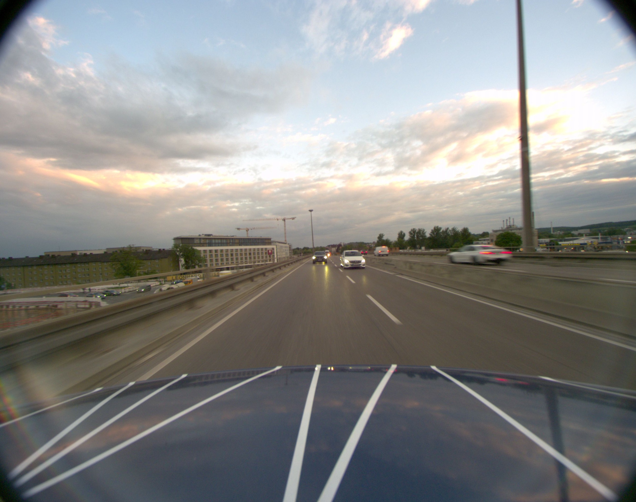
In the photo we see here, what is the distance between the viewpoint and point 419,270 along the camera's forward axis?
495 inches

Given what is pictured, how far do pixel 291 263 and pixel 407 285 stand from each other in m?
16.6

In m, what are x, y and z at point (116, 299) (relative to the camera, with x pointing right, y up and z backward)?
(-49.52, -11.29, -54.51)

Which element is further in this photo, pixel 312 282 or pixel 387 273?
pixel 387 273

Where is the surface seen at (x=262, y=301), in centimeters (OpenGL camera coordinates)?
(-194, -165, -770)

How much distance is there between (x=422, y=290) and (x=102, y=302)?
64.3 m

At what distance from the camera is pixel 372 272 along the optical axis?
15638mm

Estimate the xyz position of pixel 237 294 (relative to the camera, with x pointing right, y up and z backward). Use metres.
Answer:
(-3.01, -1.49, -8.19)

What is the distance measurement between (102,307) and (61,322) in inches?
245

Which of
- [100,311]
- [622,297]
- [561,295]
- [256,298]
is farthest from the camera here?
[100,311]

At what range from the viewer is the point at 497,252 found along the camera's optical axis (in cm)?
1374

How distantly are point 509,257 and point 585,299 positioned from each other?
10473mm

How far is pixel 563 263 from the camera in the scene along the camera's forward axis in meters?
13.5

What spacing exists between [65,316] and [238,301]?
61.5 m

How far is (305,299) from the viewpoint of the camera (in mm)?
7739

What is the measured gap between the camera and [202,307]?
6312 millimetres

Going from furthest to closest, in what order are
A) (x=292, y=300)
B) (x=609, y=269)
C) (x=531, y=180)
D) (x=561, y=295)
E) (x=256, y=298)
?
(x=531, y=180) → (x=609, y=269) → (x=256, y=298) → (x=292, y=300) → (x=561, y=295)

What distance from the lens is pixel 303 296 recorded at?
8.33 metres

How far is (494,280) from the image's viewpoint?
23.5 ft

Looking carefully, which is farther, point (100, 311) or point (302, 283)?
point (100, 311)

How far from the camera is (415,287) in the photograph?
941cm

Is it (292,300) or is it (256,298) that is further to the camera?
(256,298)

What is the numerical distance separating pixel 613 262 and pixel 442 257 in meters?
15.2
